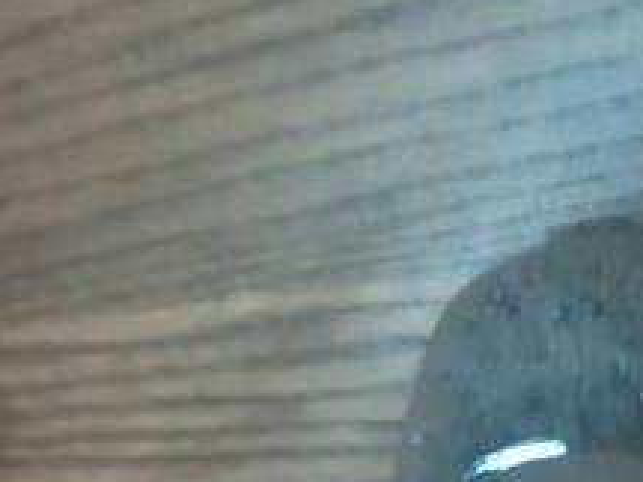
### How far away does the surface at [248, 266] sit from the point where this was shot in m? Tell me briefly.
Close to 0.219 metres.

### Please estimate how far the surface at [248, 266] lies from the surface at [138, 406]. Use m. Tell me briefly.
roughly 0.042 metres

### How much is the distance from the surface at [28, 224] to the surface at [614, 99] in m? Tell me briefly.
They're about 0.135 metres apart.

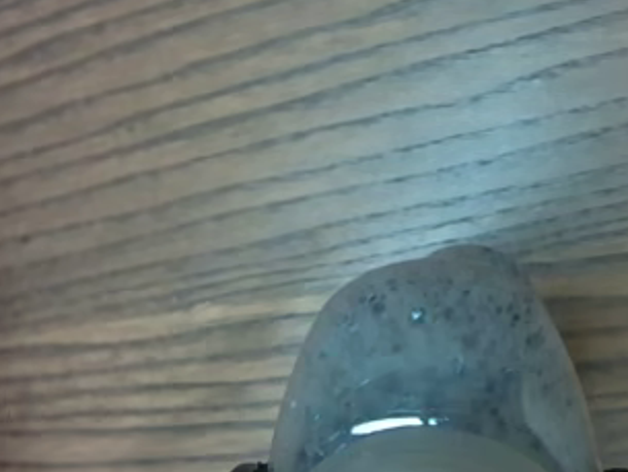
### How far away does the surface at [79, 217] sit from the point where this was shot in m? Tell me briefly.
Close to 0.217 metres.

### Please estimate how far the surface at [79, 217] lies from the surface at [361, 38]. Use m. Tell me briefly.
roughly 0.101 metres

### How much is the distance from the surface at [225, 176] to the surface at [419, 25] in m? Tell me briefly.
They're about 0.071 metres apart.

